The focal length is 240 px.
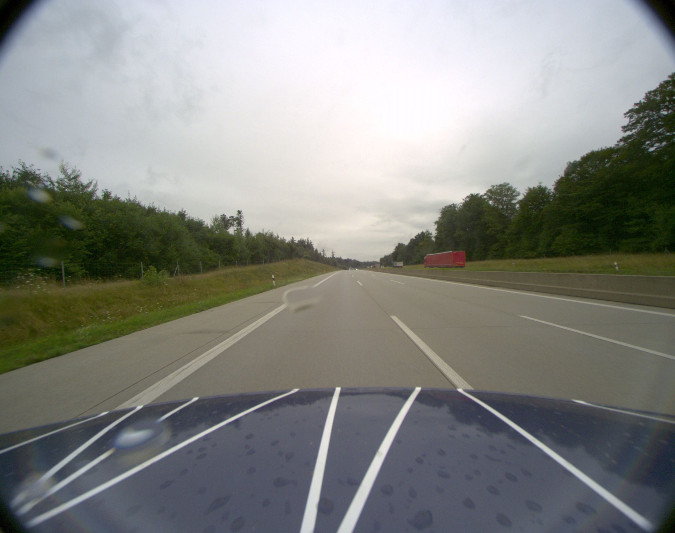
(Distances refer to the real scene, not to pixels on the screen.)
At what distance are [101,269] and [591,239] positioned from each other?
70686 millimetres

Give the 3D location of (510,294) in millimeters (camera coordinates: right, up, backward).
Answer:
(8702, -1266, -12015)

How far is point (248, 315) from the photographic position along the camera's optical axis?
8.71 metres

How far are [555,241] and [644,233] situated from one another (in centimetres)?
1371

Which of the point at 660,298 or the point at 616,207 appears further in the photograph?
the point at 616,207

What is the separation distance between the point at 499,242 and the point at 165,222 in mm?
81490

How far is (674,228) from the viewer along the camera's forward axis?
2878 centimetres

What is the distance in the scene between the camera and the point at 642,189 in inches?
1551

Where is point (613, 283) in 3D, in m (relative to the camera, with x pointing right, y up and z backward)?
(10.12, -0.53, -8.72)

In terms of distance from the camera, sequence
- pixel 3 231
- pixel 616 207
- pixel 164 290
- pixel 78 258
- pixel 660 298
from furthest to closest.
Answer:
pixel 616 207, pixel 78 258, pixel 3 231, pixel 164 290, pixel 660 298

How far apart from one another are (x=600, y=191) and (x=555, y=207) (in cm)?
700

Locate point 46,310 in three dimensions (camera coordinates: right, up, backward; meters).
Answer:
(-9.93, -1.40, -8.05)

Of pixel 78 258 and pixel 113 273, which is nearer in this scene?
pixel 78 258

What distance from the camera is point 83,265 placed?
23.2m

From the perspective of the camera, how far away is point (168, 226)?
30.7m

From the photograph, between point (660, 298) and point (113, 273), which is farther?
point (113, 273)

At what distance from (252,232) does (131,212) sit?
2125 inches

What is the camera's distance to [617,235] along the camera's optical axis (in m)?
40.3

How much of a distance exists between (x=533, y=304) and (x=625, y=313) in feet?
7.29

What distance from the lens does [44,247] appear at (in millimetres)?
16871

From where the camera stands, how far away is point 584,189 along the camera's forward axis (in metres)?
41.7

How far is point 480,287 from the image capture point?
15.8 metres

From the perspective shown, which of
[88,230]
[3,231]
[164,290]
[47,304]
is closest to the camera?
[47,304]
